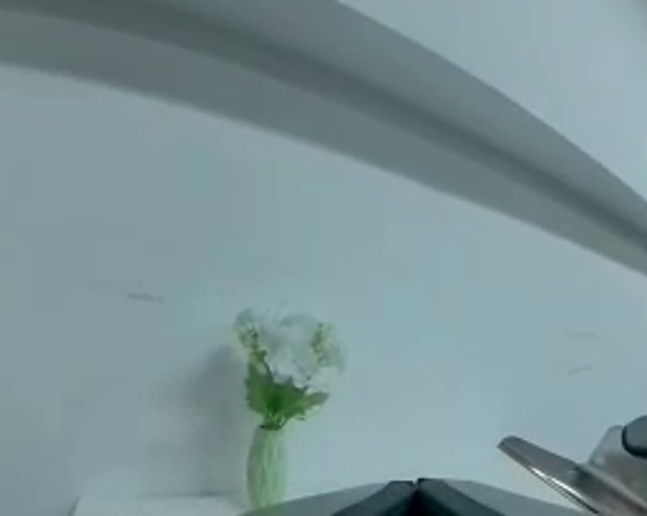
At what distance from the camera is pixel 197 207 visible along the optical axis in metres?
0.579

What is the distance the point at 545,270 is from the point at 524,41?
0.569 m

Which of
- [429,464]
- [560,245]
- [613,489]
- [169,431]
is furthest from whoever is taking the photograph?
[560,245]

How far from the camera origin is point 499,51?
0.656 m

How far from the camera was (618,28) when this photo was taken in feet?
3.198

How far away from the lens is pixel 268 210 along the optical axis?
620 millimetres

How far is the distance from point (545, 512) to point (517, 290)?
858 mm

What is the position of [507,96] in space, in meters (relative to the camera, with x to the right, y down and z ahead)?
(0.339, -0.320, 0.647)

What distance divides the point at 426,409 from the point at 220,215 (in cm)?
51.3

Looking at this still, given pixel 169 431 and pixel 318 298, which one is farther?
pixel 318 298

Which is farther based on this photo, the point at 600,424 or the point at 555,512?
the point at 600,424

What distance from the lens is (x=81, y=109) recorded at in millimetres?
527

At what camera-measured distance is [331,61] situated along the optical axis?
66.9cm

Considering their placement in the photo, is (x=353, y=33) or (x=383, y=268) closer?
(x=353, y=33)

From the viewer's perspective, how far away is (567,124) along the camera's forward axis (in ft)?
2.390

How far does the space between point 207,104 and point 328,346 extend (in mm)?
425

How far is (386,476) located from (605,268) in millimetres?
969

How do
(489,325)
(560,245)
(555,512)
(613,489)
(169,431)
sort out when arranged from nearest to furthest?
(555,512) < (613,489) < (169,431) < (489,325) < (560,245)

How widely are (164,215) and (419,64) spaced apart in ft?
1.582

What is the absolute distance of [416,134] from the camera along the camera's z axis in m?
0.754

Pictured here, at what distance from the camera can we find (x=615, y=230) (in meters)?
1.073

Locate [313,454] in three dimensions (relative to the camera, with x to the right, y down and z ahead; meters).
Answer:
(-0.027, 0.324, 0.591)

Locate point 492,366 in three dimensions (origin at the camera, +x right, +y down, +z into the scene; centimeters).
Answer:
(36.9, 24.3, 76.4)
